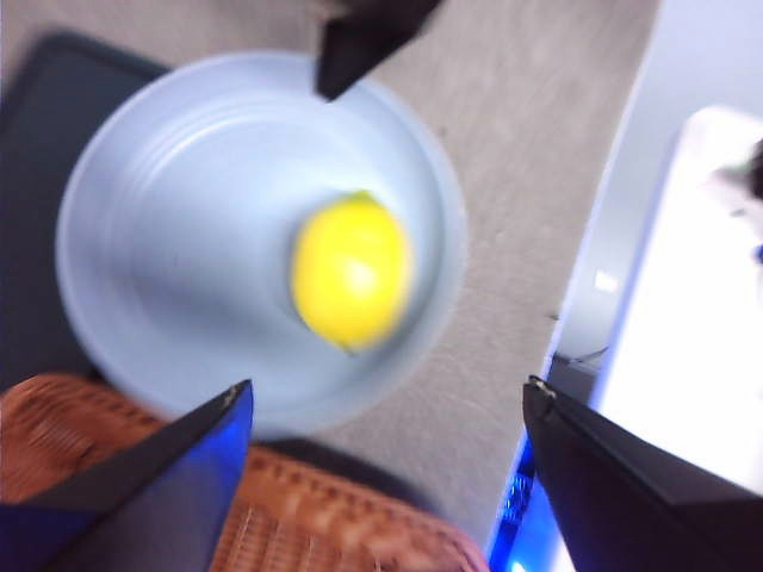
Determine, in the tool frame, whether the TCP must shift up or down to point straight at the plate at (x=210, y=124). up
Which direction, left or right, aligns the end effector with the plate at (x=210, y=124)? left
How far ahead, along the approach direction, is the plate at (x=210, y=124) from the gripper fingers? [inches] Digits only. 8.0
